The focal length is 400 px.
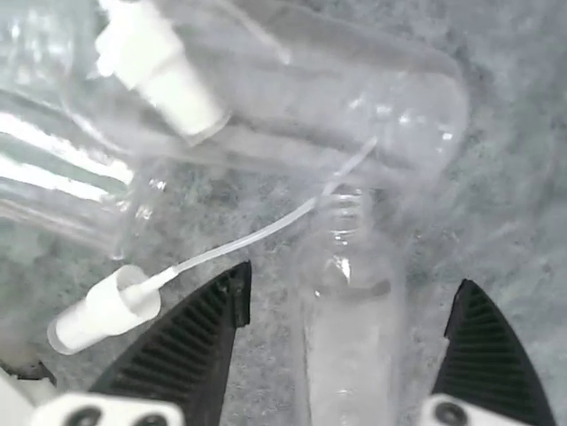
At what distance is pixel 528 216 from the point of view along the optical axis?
6.13 inches

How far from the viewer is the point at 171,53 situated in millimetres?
109

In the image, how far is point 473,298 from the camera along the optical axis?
0.110 meters

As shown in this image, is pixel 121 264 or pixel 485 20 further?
pixel 121 264

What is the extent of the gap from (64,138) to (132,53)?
0.160 feet

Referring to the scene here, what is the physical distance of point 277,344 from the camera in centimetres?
17.9

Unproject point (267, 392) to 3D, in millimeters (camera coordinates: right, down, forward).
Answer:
(-12, 84, 189)

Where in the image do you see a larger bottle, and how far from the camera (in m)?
[372, 98], 0.137 m

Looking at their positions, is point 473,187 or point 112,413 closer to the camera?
point 112,413

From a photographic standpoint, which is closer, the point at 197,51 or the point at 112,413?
the point at 112,413

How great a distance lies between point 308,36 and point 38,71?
0.088m

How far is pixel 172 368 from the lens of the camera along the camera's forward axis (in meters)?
0.089

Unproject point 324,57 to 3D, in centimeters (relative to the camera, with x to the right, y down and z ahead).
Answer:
(1.1, -5.1, 13.2)

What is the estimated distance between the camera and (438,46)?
13.2cm

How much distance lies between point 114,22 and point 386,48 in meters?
0.083

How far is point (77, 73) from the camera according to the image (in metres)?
0.130

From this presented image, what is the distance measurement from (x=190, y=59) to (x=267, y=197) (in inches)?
2.11

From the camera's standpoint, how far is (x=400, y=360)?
18.2cm
